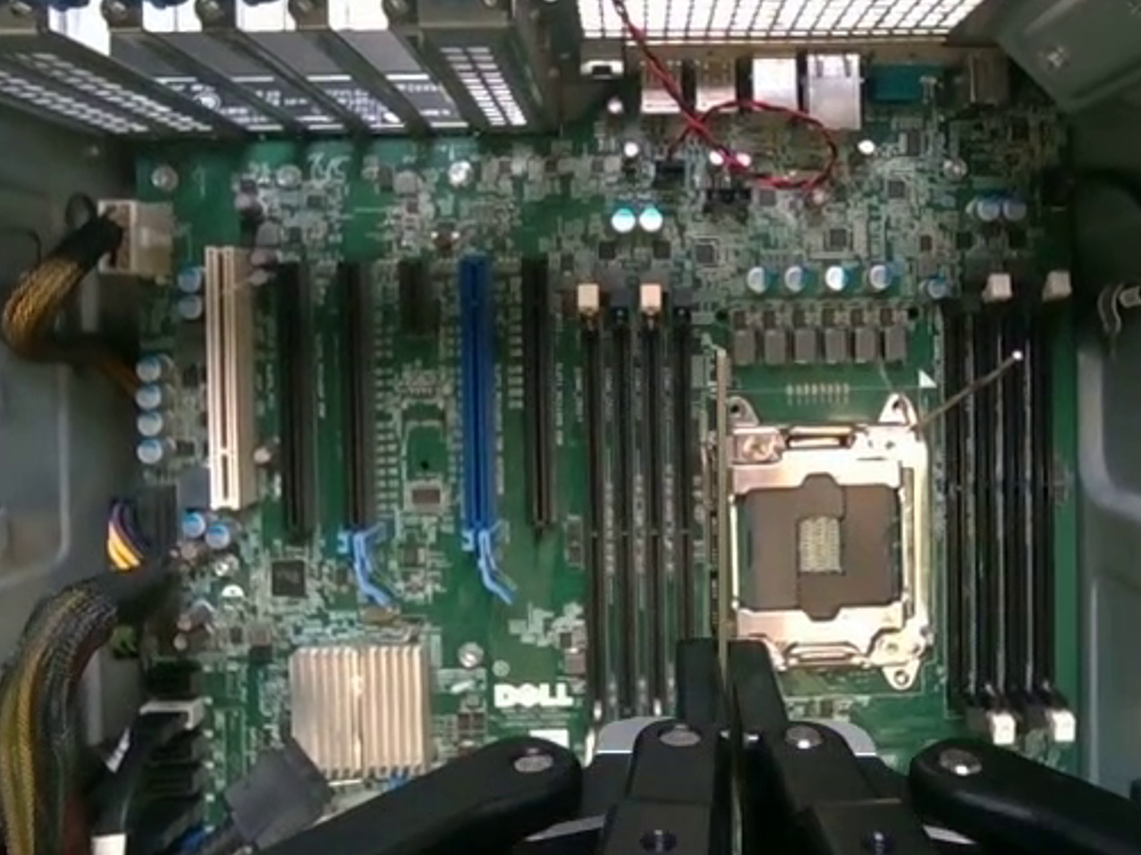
To crop away whatever lies beyond the empty CPU socket, on the side opposite the finned heatsink, which edge of the image would you trim, left or right?
Answer: Right
If someone meant to list the empty CPU socket and the finned heatsink from left to right but mistakenly went right to left, which would they name first, the finned heatsink or the empty CPU socket?
Answer: The empty CPU socket
Scanning the photo from top to bottom, which of the empty CPU socket or the finned heatsink would you reach last?
Answer: The finned heatsink
A horizontal line sweeps down the photo from the top edge. Which of the finned heatsink or the empty CPU socket does it touch first?
Answer: The empty CPU socket
